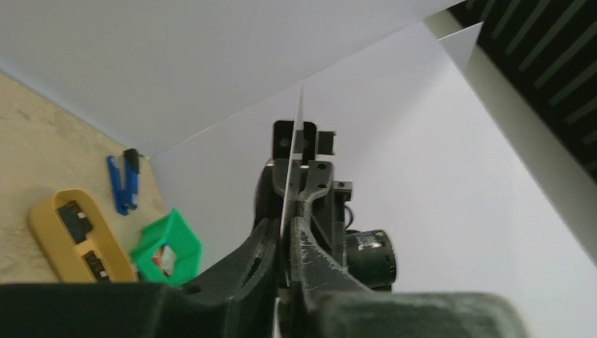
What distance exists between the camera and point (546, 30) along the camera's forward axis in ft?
7.483

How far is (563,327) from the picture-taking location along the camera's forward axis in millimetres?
768

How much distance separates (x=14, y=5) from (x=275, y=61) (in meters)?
0.523

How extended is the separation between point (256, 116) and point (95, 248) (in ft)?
1.838

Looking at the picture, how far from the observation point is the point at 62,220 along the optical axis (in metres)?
0.492

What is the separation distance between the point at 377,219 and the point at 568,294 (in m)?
0.480

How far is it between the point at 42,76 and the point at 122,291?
2.505ft

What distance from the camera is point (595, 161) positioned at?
2316mm

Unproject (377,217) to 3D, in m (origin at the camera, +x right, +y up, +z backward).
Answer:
(0.203, -0.124, -0.860)

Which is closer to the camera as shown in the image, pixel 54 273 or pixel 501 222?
pixel 54 273

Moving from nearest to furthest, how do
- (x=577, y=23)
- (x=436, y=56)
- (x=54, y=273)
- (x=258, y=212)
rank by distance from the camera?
(x=258, y=212) → (x=54, y=273) → (x=436, y=56) → (x=577, y=23)

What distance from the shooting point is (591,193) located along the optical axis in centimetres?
225.8

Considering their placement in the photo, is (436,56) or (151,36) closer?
(151,36)

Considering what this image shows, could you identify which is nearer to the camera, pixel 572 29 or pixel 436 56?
pixel 436 56

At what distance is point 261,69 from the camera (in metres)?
0.875

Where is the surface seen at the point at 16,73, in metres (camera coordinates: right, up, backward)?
(-0.500, 0.169, -0.593)

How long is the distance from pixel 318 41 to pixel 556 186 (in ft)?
7.490

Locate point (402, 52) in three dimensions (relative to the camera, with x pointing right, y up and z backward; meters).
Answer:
(0.312, 0.349, -1.000)

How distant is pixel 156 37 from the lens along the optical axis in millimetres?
655

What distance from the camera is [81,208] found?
541mm

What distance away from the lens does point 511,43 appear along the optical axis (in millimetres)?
2495

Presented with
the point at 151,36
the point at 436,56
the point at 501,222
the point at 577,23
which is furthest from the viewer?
the point at 577,23
